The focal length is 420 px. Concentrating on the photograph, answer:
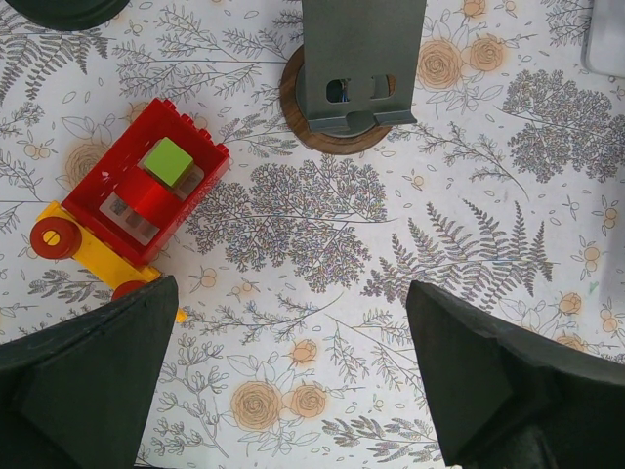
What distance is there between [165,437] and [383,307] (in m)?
0.198

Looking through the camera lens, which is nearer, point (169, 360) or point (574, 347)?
point (169, 360)

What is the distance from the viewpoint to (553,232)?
34.6 cm

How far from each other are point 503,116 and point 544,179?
0.061 m

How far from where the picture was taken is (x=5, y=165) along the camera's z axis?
305 millimetres

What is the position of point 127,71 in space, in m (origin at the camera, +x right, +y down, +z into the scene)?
(-0.141, -0.123, 0.313)

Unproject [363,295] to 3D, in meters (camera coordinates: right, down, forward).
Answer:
(0.040, 0.048, 0.332)

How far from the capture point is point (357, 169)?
0.330 m

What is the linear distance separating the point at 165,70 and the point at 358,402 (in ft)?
0.977

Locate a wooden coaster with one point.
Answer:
(294, 115)

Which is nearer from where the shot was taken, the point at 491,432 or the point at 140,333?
the point at 491,432

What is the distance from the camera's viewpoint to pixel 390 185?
333 millimetres

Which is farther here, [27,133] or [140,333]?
[27,133]

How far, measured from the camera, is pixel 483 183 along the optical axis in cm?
34.0

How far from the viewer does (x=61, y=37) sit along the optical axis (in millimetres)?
308

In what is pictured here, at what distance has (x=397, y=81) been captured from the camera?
0.260 meters

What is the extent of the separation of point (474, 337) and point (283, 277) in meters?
0.237

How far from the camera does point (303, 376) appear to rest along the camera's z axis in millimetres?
328
